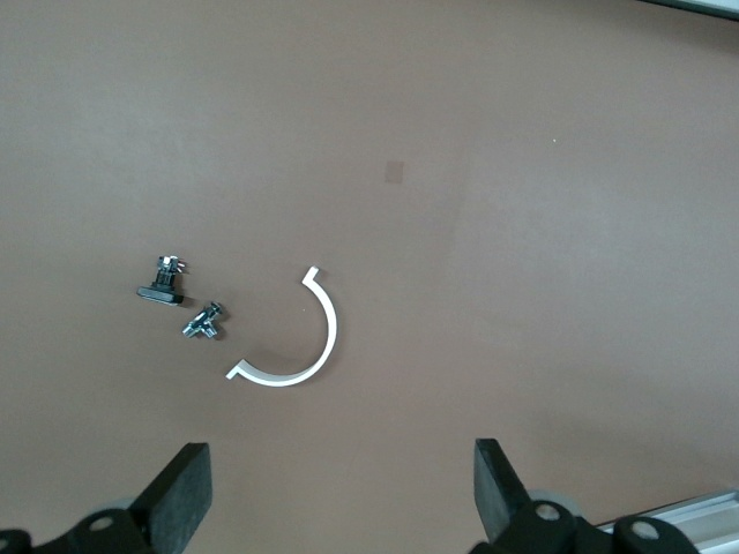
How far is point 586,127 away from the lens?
1.907 feet

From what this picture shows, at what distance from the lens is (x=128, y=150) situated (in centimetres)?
60.9

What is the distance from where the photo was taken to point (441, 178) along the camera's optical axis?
0.60 metres

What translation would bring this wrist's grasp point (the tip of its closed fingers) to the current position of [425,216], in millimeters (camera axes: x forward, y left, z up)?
(437, -81, 150)

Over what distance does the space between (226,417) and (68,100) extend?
1.603 ft

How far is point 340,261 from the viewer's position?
61.2 centimetres

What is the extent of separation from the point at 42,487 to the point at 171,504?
28.93 inches

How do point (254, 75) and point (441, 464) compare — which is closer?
point (254, 75)

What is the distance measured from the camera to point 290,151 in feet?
1.97

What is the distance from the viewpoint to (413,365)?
621 millimetres

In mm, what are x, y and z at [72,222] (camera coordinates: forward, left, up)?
(621, 422, 84)

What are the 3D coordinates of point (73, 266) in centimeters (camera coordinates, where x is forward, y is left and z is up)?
(62.7, 42.4, 2.3)

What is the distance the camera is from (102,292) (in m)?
0.63

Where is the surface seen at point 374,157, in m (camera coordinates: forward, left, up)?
(0.597, -0.002, 0.166)

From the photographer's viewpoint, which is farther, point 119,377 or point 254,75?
point 119,377

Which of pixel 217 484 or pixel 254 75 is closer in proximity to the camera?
pixel 254 75

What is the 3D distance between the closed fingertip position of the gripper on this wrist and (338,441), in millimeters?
500

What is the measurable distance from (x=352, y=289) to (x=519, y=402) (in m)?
0.28

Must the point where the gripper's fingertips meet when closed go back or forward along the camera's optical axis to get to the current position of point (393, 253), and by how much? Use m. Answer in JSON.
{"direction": "forward", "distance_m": 0.444}

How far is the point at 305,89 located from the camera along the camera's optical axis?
592 mm

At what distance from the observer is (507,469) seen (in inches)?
5.01

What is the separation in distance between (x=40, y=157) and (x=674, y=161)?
856 mm

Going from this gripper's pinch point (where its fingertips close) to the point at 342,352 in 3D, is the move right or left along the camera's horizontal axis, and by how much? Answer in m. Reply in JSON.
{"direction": "left", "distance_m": 0.032}

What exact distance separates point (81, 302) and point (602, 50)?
0.79 metres

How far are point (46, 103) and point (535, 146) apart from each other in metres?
0.66
